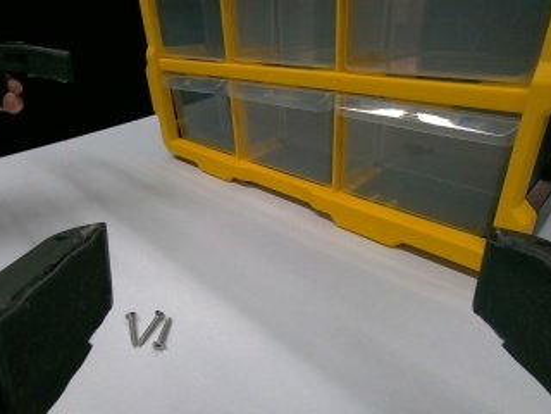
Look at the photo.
- Am I right that point x=123, y=144 is closer to the camera than point x=255, y=211, or not?
- No
- Could you work out the distance between point x=123, y=144 and point x=183, y=375?
- 43.0 centimetres
- Point x=298, y=230 — depth?
- 31.3 centimetres
- How far is point x=264, y=69 from me, looking through this camera?
- 31.1 centimetres
- Estimate how far from the lens point x=328, y=135 is.
- 30.3 centimetres
